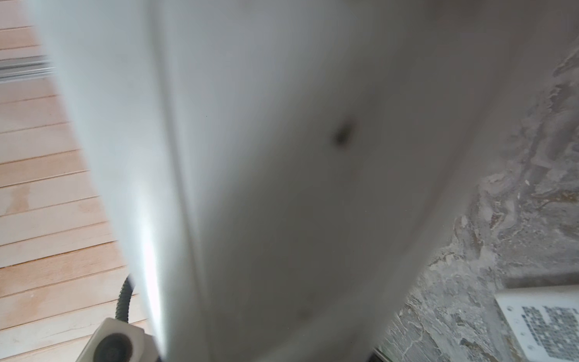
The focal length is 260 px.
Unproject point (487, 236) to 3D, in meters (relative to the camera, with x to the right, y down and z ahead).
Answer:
(0.171, 0.046, 0.250)

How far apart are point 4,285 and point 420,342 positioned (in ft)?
2.920

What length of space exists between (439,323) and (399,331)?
0.310ft

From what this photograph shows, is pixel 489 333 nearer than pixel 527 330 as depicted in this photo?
No

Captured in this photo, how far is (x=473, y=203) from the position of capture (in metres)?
0.256

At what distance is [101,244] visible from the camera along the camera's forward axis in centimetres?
61.5

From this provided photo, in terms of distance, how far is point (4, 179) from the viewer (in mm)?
568

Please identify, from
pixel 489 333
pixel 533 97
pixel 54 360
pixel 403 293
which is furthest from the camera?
pixel 54 360

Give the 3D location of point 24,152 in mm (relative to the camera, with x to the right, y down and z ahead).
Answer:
(-678, -68, 585)

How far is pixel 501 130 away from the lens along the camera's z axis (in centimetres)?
21.3

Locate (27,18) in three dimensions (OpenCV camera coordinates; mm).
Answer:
(-694, -403, 613)

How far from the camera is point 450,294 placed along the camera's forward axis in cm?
30.2

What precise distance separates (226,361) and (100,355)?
0.132m

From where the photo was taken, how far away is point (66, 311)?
57.9 cm

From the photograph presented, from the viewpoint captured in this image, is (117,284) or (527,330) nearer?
(527,330)

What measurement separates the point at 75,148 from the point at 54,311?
1.269 ft

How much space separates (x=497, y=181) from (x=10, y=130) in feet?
3.126

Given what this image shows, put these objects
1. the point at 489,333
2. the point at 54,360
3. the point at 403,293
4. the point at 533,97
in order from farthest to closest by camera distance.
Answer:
the point at 54,360, the point at 403,293, the point at 489,333, the point at 533,97

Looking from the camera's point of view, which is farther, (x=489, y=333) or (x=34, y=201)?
(x=34, y=201)

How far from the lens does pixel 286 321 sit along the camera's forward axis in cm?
4.8

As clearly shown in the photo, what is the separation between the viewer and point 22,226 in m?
0.570

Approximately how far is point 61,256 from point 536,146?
865 millimetres

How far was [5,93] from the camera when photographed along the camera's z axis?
1.916 feet
